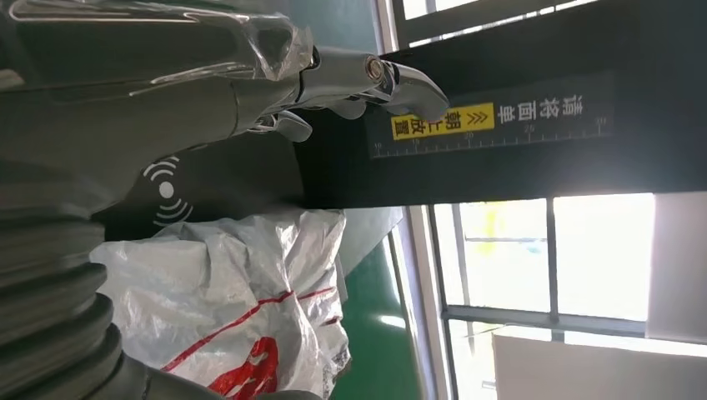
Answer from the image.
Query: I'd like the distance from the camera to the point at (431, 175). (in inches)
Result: 13.3
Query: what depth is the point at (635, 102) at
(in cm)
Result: 25.2
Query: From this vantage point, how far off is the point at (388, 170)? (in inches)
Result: 14.1
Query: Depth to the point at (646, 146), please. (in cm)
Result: 25.6
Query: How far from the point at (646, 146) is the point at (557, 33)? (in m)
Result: 0.103
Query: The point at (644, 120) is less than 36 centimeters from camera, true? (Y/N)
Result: Y
